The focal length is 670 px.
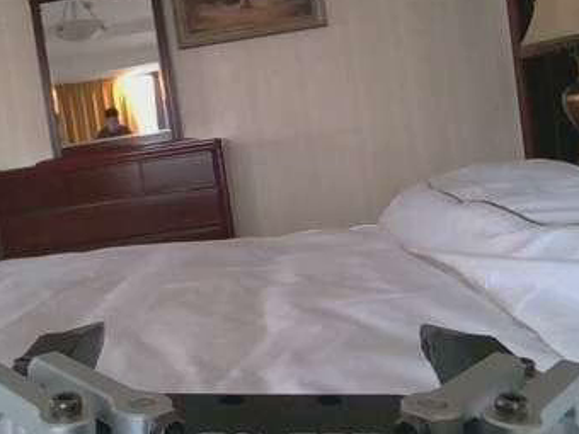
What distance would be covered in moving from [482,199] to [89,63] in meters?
2.843

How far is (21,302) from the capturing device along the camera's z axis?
1083mm

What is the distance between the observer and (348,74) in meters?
3.542

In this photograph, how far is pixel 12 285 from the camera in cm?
129.9

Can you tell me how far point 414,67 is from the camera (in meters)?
3.551

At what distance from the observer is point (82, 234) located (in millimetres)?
3122

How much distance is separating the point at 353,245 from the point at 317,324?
57.5 centimetres

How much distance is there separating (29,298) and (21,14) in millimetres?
2815

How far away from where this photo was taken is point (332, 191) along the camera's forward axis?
11.833ft

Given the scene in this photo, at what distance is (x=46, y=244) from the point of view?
3124mm

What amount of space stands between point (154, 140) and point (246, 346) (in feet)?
9.478

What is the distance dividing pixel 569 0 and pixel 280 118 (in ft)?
5.436

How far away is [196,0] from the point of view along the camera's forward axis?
345.7 centimetres

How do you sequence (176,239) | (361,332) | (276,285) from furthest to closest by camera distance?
1. (176,239)
2. (276,285)
3. (361,332)

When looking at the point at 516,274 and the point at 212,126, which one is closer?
the point at 516,274

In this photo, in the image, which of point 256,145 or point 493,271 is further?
point 256,145

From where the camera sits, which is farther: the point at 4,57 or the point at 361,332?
the point at 4,57

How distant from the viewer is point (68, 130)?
11.433ft

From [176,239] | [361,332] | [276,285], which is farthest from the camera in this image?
[176,239]

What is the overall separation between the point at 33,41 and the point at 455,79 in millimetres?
2265

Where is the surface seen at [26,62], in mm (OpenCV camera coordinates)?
(-1421, -838, 3461)

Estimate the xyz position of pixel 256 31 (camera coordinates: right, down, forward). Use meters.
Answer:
(-0.177, -0.985, 3.490)

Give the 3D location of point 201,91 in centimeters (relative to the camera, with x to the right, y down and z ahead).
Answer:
(-47.0, -67.6, 352.0)
